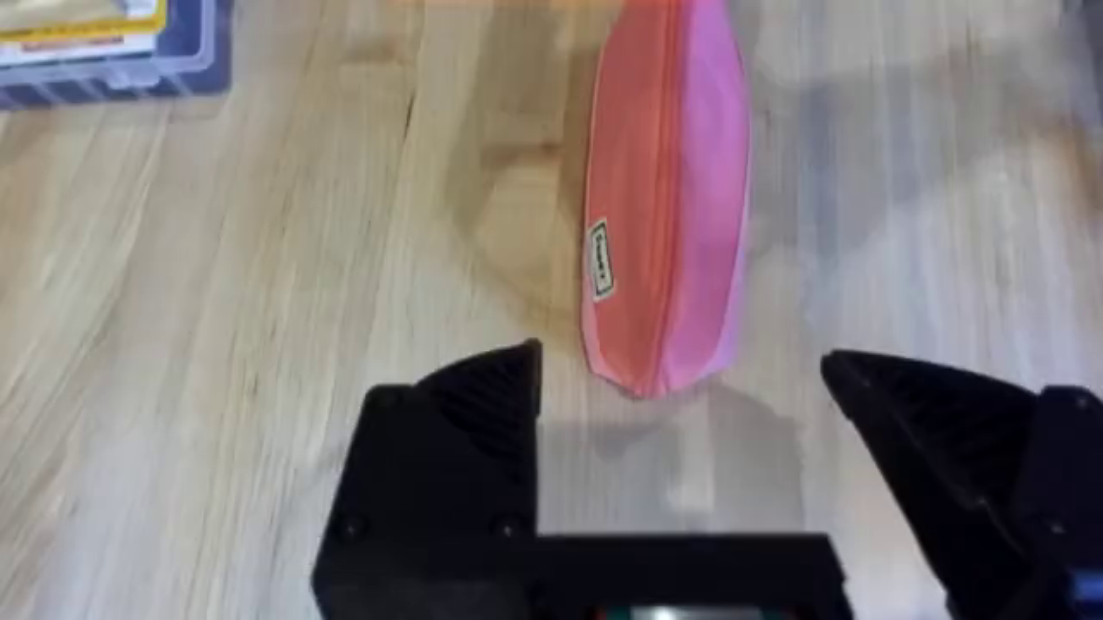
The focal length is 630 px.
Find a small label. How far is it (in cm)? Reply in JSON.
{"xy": [598, 231], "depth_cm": 30.3}
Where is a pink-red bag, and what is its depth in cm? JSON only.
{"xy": [667, 178], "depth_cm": 26.3}
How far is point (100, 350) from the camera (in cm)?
33.0
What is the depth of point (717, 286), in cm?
27.5
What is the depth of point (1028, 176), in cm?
36.6
